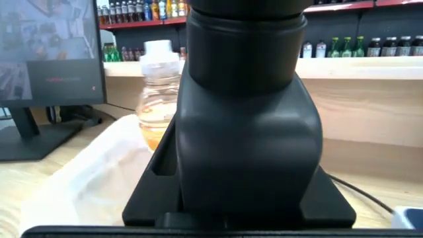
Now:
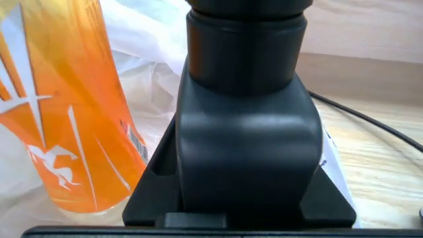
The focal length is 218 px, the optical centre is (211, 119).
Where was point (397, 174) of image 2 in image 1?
[372, 227]
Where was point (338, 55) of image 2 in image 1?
[341, 141]
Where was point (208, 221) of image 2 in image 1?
on the gripper
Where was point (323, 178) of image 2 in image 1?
on the gripper
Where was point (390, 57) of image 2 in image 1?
[383, 142]
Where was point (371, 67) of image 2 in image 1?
[367, 150]
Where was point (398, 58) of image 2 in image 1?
[390, 143]
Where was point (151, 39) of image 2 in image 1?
hidden
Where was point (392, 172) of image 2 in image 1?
[368, 226]
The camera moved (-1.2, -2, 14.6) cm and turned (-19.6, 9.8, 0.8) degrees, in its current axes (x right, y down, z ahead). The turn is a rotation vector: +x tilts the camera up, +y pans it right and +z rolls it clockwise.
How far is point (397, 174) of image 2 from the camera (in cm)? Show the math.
In image 1: (372, 227)
Lens distortion: small
Corrected for the turn = (372, 227) rotated by (19.6, -9.8, -0.8) degrees = (310, 137)
Shift in x = 310 - 397 = -87 px
Pixels from centre = 310 - 211 = 99 px
Depth = (focal length * move right - pixels from centre * move ahead) / shift = (218 * (-1.2) - 99 * 14.6) / (-87) = (-261.6 - 1445.4) / (-87) = -1707 / (-87) = 19.6 cm
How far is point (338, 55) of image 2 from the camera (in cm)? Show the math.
In image 1: (341, 141)
Lens distortion: small
Corrected for the turn = (341, 141) rotated by (19.6, -9.8, -0.8) degrees = (297, 65)
Shift in x = 297 - 338 = -41 px
Pixels from centre = 297 - 211 = 86 px
Depth = (focal length * move right - pixels from centre * move ahead) / shift = (218 * (-1.2) - 86 * 14.6) / (-41) = (-261.6 - 1255.6) / (-41) = -1517.2 / (-41) = 37.0 cm
